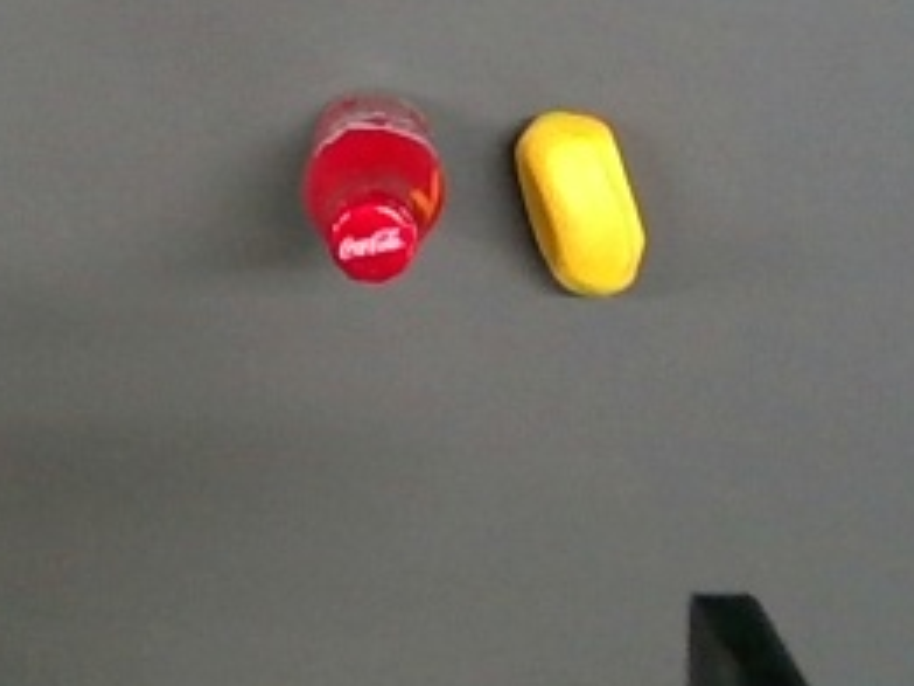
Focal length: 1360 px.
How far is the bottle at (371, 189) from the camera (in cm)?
50.0
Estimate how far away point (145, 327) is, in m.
0.617
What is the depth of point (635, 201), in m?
0.607
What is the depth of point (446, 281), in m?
0.614
